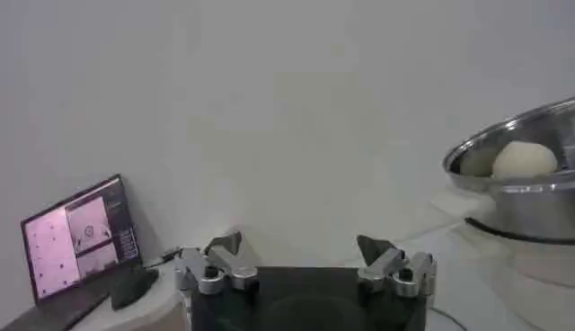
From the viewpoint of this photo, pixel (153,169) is 790 mm away.
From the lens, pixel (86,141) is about 809 mm away.
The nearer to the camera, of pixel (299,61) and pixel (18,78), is pixel (299,61).
